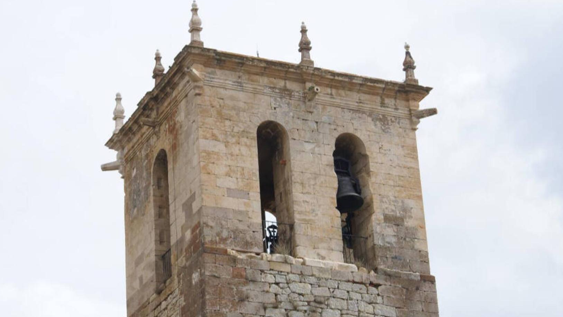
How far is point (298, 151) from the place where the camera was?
96.4ft

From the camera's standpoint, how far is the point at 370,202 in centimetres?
2972

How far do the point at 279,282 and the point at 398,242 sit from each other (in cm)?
255

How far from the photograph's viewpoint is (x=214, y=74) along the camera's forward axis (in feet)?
95.8

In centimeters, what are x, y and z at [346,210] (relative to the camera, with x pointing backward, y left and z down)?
(-2989, -109, 87)

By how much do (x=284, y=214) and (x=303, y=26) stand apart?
3.54 meters

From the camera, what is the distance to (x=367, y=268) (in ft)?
95.7

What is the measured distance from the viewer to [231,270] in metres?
27.8

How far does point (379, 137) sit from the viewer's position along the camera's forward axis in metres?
30.4

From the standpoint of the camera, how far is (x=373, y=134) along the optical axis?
3033 centimetres

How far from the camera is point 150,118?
30551mm

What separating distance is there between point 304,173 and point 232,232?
6.00ft

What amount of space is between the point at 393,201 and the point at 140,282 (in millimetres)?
4549

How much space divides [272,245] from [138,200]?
3.35 m

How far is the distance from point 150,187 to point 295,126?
285 centimetres

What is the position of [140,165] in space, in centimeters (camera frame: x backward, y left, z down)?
(-3119, 246, 12)

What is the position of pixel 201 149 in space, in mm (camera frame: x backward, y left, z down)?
(-28533, 1289, -147)

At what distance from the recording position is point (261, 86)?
29549 millimetres
